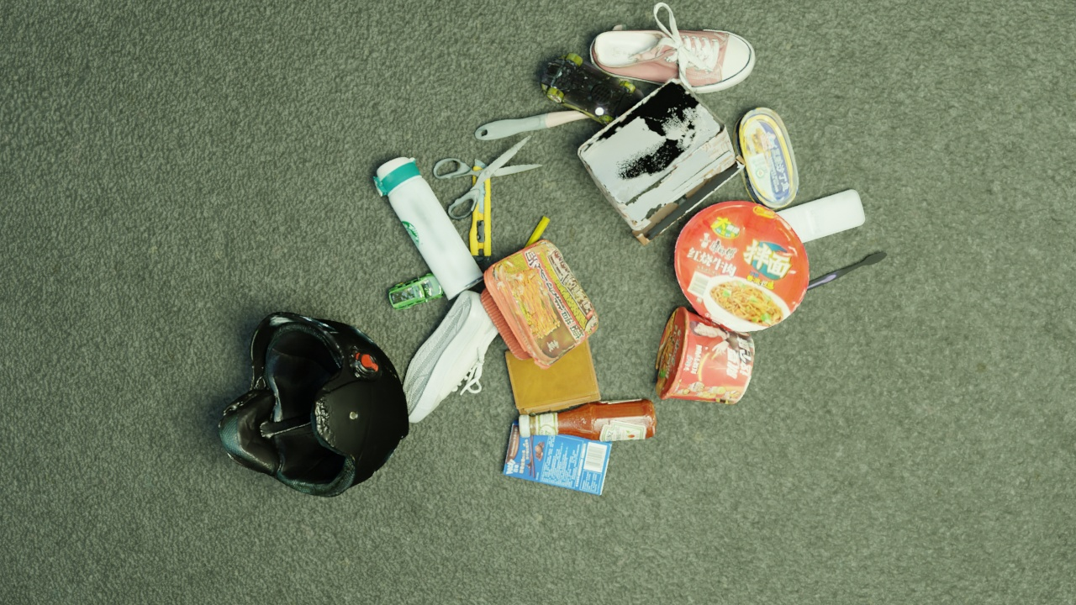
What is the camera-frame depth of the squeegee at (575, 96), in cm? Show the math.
Opposite edges: (481, 125), (632, 106)
Physical span across the line of sight ≈ 22.7 cm
Span in pixels = √((632 − 481)² + (125 − 106)²) = 152 px
Focal length ≈ 770 px
Distance = focal length × physical span / span in pixels = 770 × 22.7 / 152 = 115.0 cm
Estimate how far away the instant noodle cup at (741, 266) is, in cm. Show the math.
Opposite edges: (674, 266), (809, 266)
Physical span across the line of sight ≈ 19.5 cm
Span in pixels = 809 − 674 = 135 px
Distance = focal length × physical span / span in pixels = 770 × 19.5 / 135 = 111.2 cm
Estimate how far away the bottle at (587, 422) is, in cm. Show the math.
Opposite edges: (518, 427), (656, 418)
Physical span across the line of sight ≈ 21.0 cm
Span in pixels = √((656 − 518)² + (427 − 418)²) = 138 px
Distance = focal length × physical span / span in pixels = 770 × 21.0 / 138 = 117.2 cm
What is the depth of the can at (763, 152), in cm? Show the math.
Opposite edges: (755, 107), (778, 209)
Physical span across the line of sight ≈ 15.2 cm
Span in pixels = √((778 − 755)² + (209 − 107)²) = 105 px
Distance = focal length × physical span / span in pixels = 770 × 15.2 / 105 = 111.5 cm
